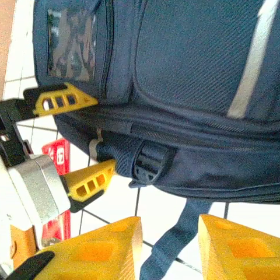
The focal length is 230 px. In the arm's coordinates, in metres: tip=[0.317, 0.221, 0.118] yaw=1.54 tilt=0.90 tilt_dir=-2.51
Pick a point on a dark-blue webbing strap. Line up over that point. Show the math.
Dark-blue webbing strap: pixel (164, 259)
Going straight down, the gripper lands at: (253, 207)
Offset right in the picture ≈ -0.080 m
Offset up in the picture ≈ -0.047 m
Picture right, in the arm's axes = (cos(yaw), sin(yaw)) = (cos(1.54), sin(1.54)) = (0.031, 1.000)
Picture up, in the arm's axes = (-sin(yaw), cos(yaw)) = (-1.000, 0.031)
Move = offset right · picture right + offset up · picture up = -0.080 · (0.031, 1.000) + (-0.047) · (-1.000, 0.031) = (0.045, -0.081) m
Target = tip + move = (0.317, 0.221) + (0.045, -0.081) = (0.362, 0.140) m
Distance to move = √(0.045² + (-0.081)²) = 0.093 m
Lined up to begin with (within 0.02 m)? 0.093 ≥ 0.02, so no
